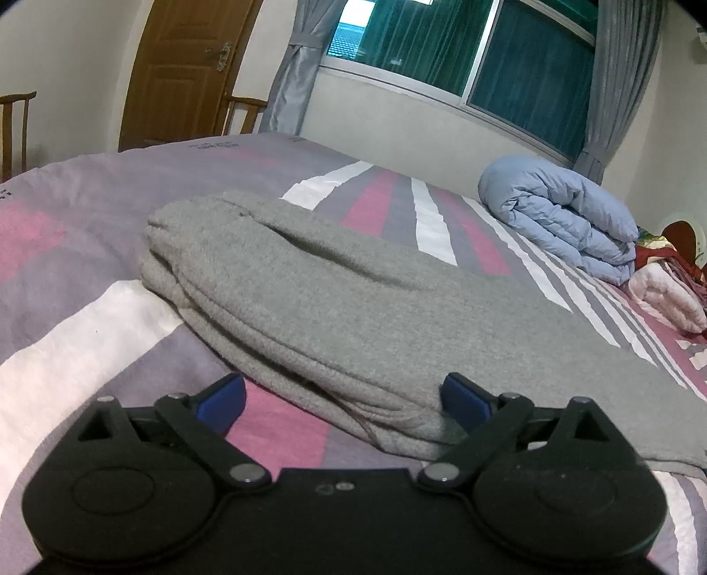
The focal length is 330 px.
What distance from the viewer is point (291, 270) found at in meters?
0.178

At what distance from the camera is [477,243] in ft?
1.699

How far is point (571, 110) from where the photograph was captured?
1.351 meters

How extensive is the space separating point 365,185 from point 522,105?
146.8 cm

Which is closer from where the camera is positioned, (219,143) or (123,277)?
(123,277)

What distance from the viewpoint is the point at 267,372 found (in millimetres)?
142

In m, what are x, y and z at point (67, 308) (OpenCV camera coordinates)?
(-0.154, 0.004, 0.133)

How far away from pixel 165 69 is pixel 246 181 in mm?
1735

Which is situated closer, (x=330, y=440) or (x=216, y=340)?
(x=330, y=440)

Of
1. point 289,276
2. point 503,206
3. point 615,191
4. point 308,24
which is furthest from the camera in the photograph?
point 615,191

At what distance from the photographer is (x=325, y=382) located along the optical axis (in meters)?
0.134

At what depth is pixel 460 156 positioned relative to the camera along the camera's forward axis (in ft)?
5.040

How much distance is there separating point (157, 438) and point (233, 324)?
0.070 metres

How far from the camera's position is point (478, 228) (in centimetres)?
64.4

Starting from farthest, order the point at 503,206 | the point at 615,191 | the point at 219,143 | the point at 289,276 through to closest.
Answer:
the point at 615,191
the point at 503,206
the point at 219,143
the point at 289,276

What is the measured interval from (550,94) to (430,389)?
6.718ft

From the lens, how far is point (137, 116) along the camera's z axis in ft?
4.805

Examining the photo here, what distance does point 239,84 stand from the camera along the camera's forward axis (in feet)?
4.635

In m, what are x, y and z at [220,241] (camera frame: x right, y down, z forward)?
(-0.070, -0.033, 0.170)

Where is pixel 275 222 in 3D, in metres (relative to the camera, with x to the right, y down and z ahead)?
(-0.047, -0.052, 0.210)

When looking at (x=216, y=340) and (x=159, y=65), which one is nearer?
(x=216, y=340)

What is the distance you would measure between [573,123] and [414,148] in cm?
102.7

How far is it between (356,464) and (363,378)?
36 millimetres
